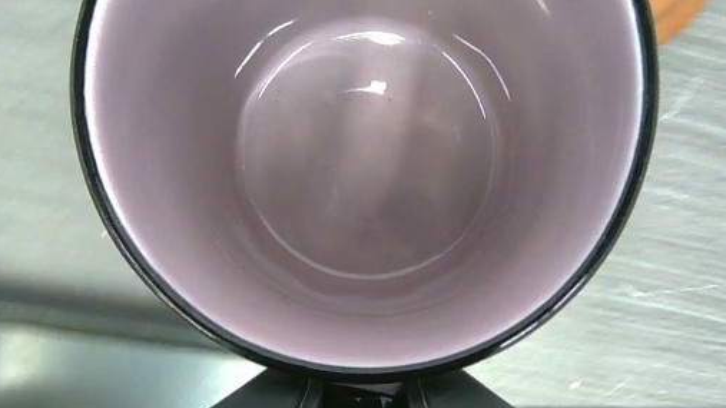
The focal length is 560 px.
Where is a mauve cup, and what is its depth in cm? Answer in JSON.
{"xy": [364, 122], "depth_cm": 13.6}
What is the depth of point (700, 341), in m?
0.276
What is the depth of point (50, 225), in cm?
24.1
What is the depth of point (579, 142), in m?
0.100
